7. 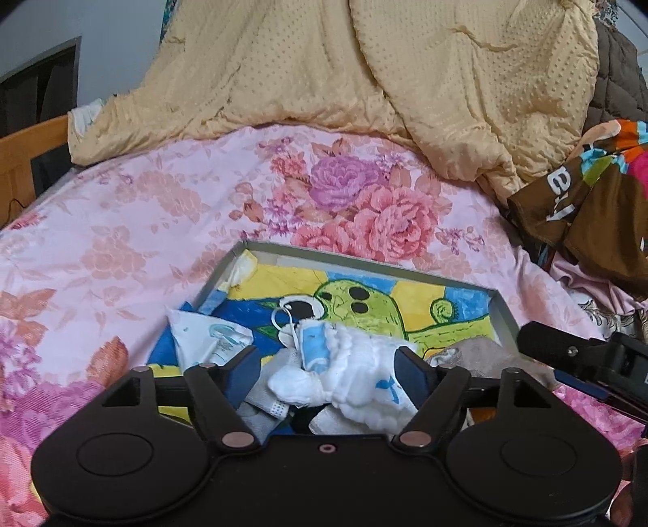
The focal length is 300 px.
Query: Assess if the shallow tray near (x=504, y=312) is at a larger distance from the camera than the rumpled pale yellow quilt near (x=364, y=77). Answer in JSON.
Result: {"result": false}
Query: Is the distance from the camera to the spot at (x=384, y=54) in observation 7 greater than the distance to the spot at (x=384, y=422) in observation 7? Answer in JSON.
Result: {"result": true}
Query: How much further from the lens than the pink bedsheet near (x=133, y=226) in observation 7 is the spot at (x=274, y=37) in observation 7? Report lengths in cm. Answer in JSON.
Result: {"result_cm": 22}
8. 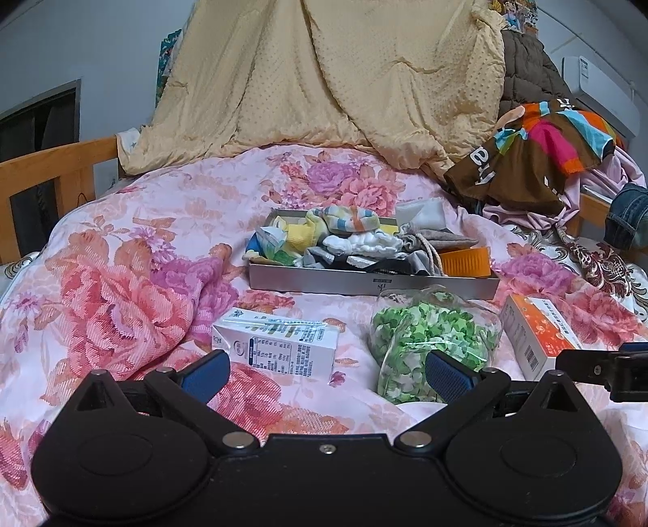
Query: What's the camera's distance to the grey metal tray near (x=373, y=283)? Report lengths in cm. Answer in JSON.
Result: {"result_cm": 38}
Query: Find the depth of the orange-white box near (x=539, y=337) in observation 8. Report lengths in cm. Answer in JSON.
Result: {"result_cm": 28}
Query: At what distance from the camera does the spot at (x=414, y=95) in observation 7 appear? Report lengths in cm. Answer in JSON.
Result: {"result_cm": 54}
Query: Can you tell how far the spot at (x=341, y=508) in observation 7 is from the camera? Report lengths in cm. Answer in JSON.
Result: {"result_cm": 4}
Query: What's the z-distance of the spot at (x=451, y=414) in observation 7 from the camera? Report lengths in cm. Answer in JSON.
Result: {"result_cm": 7}
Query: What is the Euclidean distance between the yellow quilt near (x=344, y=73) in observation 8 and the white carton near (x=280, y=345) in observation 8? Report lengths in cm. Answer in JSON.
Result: {"result_cm": 97}
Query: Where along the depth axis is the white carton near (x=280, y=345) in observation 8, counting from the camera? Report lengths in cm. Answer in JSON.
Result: {"result_cm": 25}
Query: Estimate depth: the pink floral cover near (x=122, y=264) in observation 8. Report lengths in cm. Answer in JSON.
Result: {"result_cm": 26}
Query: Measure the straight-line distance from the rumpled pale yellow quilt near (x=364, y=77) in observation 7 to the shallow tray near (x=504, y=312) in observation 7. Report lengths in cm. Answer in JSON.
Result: {"result_cm": 57}
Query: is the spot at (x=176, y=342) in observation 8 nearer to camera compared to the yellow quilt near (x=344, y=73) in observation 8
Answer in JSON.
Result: {"result": true}
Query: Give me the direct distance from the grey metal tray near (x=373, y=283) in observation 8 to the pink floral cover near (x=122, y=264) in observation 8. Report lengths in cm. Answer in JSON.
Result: {"result_cm": 29}
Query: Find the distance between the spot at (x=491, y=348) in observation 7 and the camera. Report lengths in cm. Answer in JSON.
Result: {"result_cm": 20}
